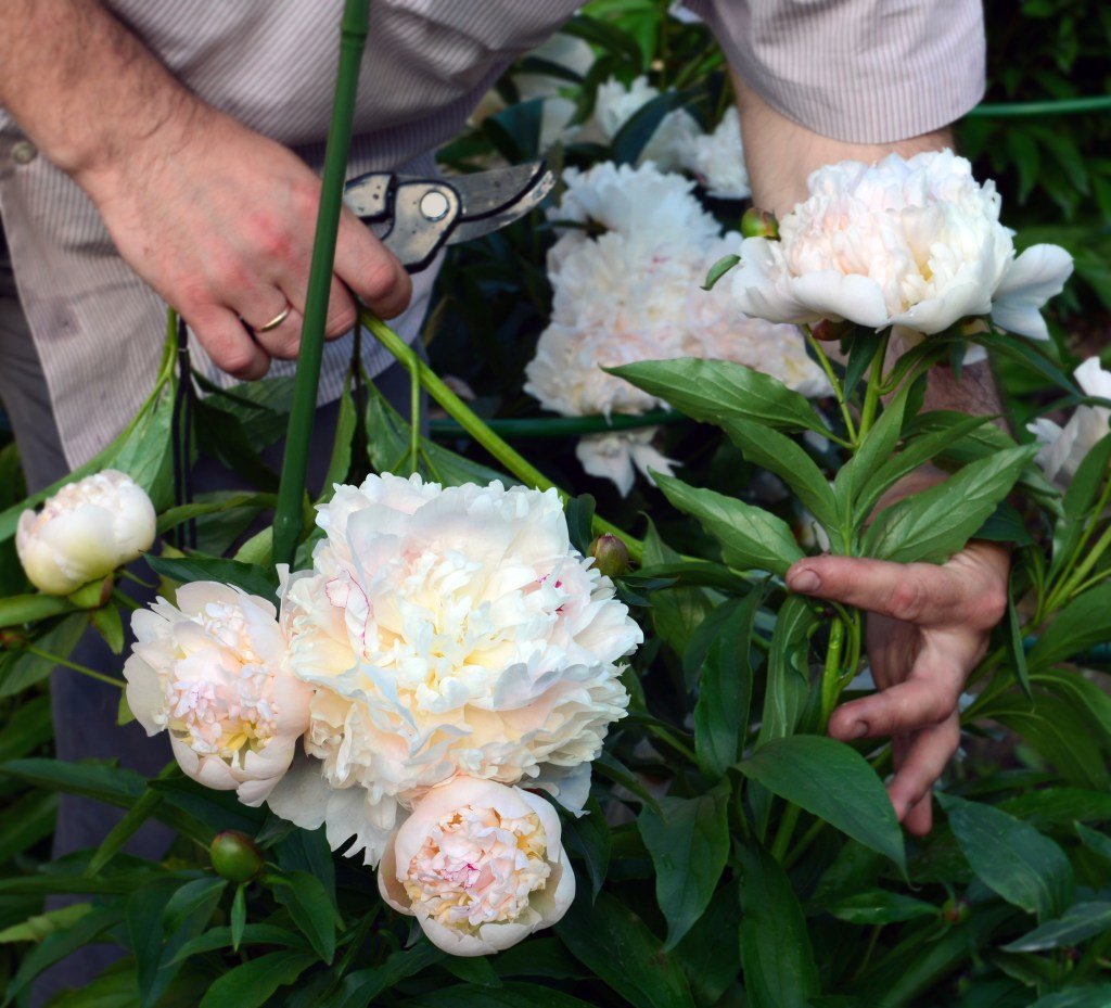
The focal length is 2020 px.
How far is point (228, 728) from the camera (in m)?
0.76
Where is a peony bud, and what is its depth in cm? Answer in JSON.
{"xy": [477, 866], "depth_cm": 73.7}
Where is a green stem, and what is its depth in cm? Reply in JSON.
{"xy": [480, 428], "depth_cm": 99.1}
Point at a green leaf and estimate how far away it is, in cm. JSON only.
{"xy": [722, 393], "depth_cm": 93.4}
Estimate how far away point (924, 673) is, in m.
0.94
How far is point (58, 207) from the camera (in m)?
1.16
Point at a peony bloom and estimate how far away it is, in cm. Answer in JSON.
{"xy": [447, 651], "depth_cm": 74.7}
